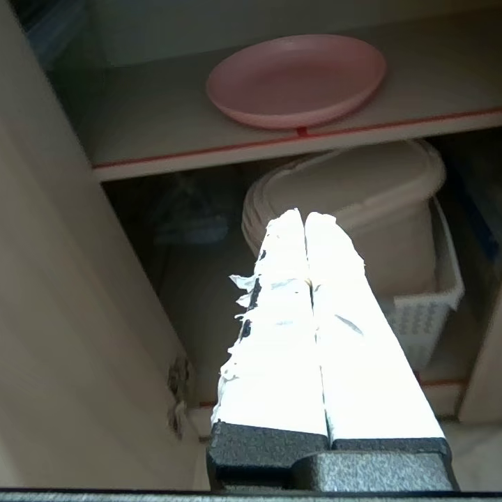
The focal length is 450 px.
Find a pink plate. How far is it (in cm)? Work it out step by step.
Position in the image: (294, 81)
Endpoints: (208, 94), (385, 68)
Span in pixels = sqrt((385 - 208)^2 + (94 - 68)^2) = 179 px
Physical span ≈ 19.6 cm
Distance from the camera = focal length * physical span / span in pixels = 450 * 19.6 / 179 = 49.3 cm
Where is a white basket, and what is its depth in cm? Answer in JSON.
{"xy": [415, 312], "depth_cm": 59.2}
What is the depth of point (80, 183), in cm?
43.5
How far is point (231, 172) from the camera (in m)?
1.04
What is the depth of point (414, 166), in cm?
52.6
